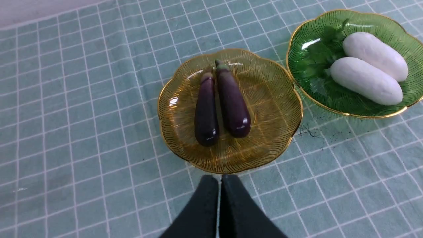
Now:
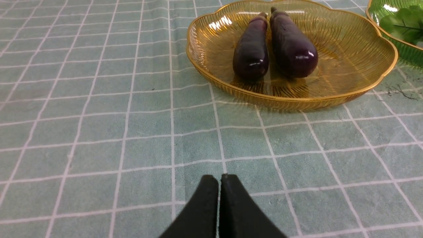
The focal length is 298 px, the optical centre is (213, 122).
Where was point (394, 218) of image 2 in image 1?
[295, 235]
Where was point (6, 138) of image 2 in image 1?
[62, 225]
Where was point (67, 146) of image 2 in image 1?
[103, 224]
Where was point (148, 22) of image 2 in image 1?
[119, 79]
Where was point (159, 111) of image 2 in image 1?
[152, 180]
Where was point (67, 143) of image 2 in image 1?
[102, 221]
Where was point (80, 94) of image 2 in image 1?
[95, 174]
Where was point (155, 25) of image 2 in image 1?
[126, 83]
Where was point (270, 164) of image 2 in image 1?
hidden
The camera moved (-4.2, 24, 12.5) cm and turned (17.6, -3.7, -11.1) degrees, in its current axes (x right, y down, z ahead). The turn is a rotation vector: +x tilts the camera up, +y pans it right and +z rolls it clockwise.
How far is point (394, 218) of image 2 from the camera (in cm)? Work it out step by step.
Same point in image 1: (295, 235)
Lens distortion: small
Corrected for the turn = (295, 235) rotated by (-17.6, 3.7, 11.1) degrees = (296, 382)
Parallax in y = 382 − 218 = 164 px
Pixels from centre = 382 − 122 = 260 px
Depth = (focal length × move down − pixels from centre × move ahead) ÷ parallax = (298 × 24 − 260 × 12.5) ÷ 164 = (7152 − 3250) ÷ 164 = 3902 ÷ 164 = 23.8 cm
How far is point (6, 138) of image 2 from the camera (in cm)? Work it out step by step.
Same point in image 1: (62, 225)
Lens distortion: small
Corrected for the turn = (62, 225) rotated by (-17.6, 3.7, 11.1) degrees = (36, 301)
Parallax in y = 301 − 138 = 163 px
Pixels from centre = 301 − 122 = 179 px
Depth = (focal length × move down − pixels from centre × move ahead) ÷ parallax = (298 × 24 − 179 × 12.5) ÷ 163 = (7152 − 2237.5) ÷ 163 = 4914.5 ÷ 163 = 30.2 cm
